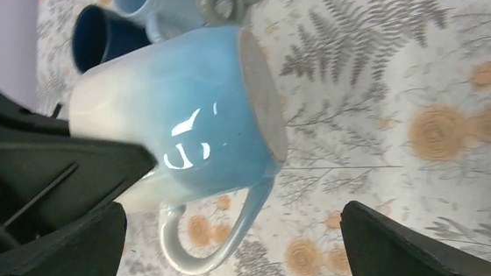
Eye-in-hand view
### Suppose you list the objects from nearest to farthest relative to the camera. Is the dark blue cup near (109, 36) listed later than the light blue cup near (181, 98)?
yes

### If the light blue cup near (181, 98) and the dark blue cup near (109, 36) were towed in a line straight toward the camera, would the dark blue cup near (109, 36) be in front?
no

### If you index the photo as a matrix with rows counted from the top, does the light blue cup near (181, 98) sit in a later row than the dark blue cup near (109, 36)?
yes

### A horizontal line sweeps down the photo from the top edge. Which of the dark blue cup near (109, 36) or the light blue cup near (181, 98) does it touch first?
the dark blue cup

